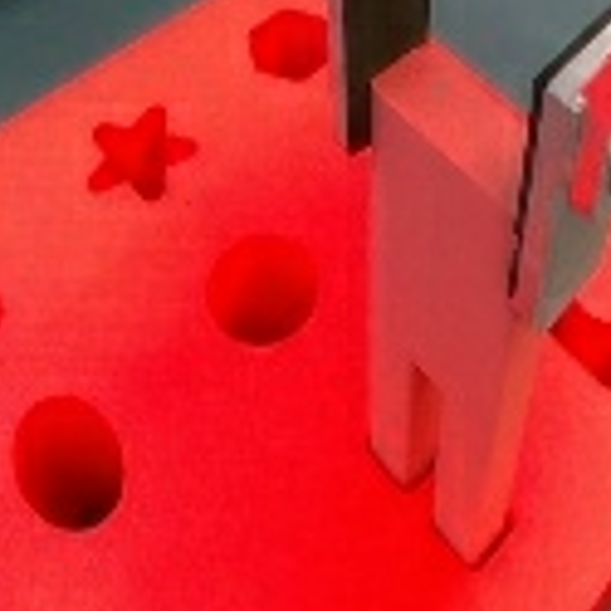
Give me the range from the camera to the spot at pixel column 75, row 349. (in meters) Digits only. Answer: 0.236
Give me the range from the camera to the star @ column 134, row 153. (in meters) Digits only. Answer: 0.291
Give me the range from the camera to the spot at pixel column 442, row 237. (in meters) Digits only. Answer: 0.150
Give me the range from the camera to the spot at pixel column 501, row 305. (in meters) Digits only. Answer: 0.144
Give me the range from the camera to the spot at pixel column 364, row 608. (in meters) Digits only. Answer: 0.191
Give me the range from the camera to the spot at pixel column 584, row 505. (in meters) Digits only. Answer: 0.201
